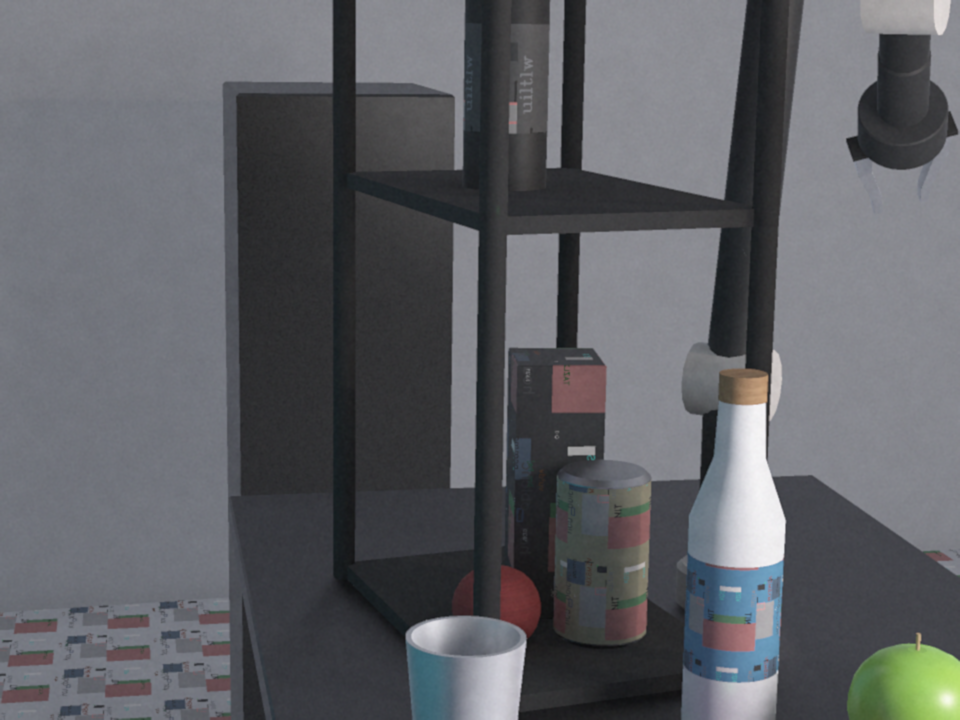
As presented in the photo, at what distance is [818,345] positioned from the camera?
3.857 metres

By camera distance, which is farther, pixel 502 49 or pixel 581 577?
pixel 581 577

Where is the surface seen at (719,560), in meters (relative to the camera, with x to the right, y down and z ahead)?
(0.148, 0.124, 1.101)

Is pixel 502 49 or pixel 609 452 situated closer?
pixel 502 49

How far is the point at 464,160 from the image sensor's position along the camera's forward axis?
126.6 centimetres

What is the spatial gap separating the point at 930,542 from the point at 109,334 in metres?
1.879

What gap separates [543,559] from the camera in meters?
1.299

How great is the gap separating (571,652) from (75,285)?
93.71 inches

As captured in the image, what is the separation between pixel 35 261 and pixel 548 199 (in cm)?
239.0

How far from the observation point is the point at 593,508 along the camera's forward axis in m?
1.226

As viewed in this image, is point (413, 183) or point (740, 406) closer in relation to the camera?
point (740, 406)

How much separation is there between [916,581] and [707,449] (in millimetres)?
237

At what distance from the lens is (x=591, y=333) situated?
3722 mm

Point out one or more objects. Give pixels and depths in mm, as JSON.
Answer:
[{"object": "box", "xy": [543, 446], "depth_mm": 1282}]

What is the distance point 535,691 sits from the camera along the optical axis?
3.837ft

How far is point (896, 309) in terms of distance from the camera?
3887 millimetres

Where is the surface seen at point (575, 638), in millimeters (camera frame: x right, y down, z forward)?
(67, 195, 1249)

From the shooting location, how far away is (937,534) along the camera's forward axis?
4021mm
